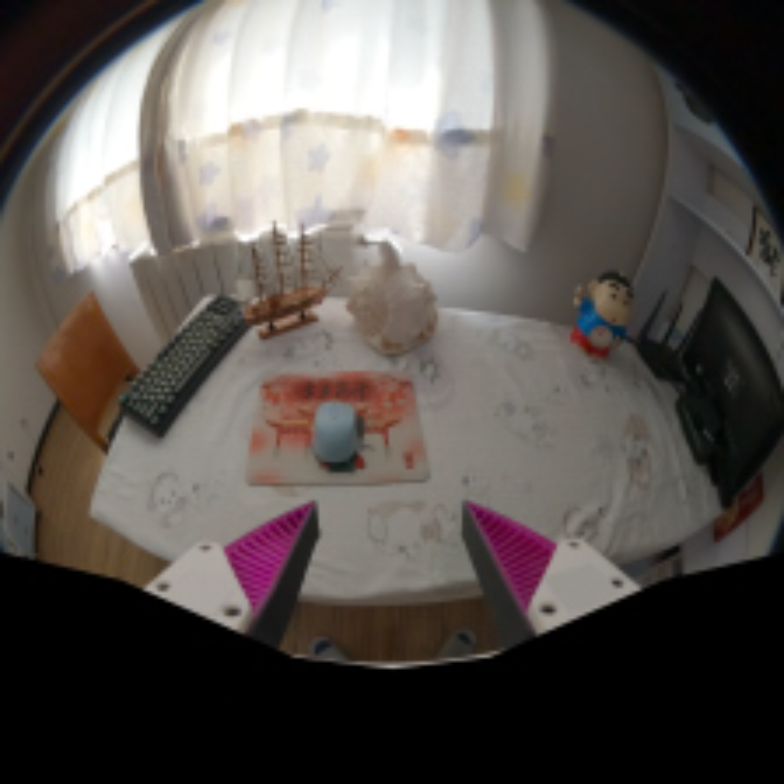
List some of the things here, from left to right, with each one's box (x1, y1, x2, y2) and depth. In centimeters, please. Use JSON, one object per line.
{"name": "black keyboard", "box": [119, 294, 248, 438], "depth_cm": 41.8}
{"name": "white radiator", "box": [130, 231, 354, 343], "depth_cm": 78.5}
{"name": "wooden model ship", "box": [242, 224, 340, 340], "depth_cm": 53.1}
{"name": "red mouse pad", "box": [245, 371, 430, 486], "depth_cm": 42.3}
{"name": "blue computer mouse", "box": [312, 402, 364, 466], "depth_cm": 40.3}
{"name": "white conch shell", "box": [346, 238, 438, 354], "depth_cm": 53.1}
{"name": "cartoon boy figurine", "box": [570, 273, 634, 357], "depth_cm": 55.1}

